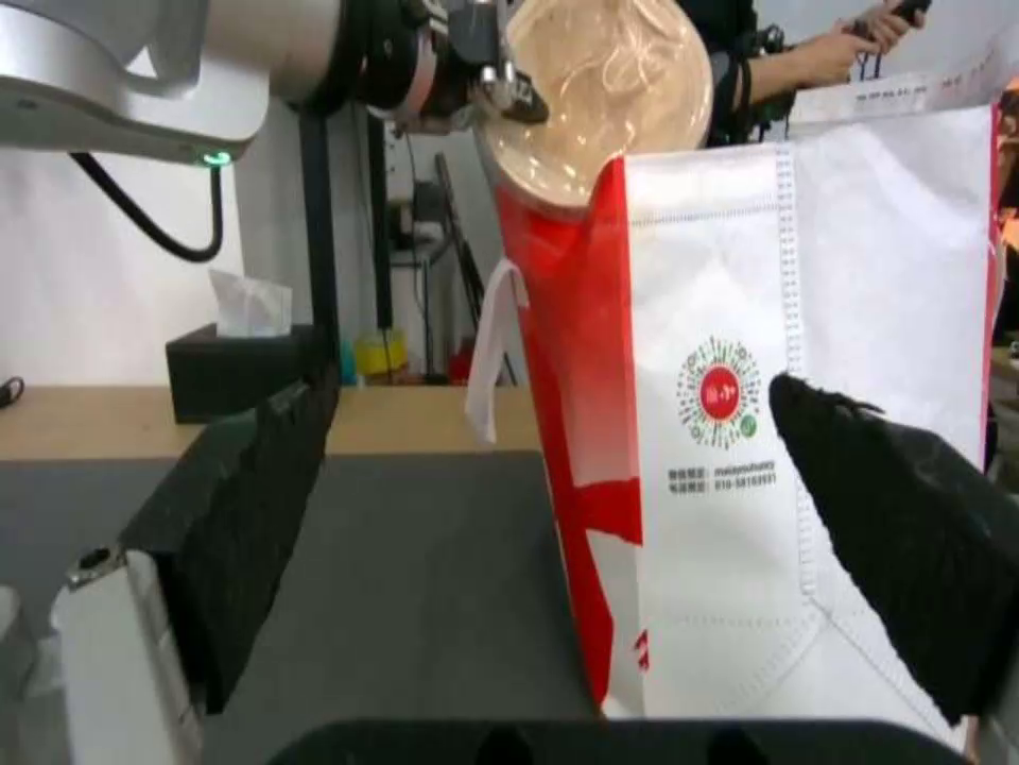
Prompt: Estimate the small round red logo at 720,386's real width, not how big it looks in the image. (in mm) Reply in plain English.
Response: My estimate is 22mm.

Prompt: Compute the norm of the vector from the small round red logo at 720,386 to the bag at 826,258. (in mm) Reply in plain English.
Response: It's about 76mm.

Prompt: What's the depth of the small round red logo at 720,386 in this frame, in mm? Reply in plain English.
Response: Its depth is about 284mm.

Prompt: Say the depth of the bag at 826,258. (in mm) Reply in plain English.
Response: I'd estimate 277mm.

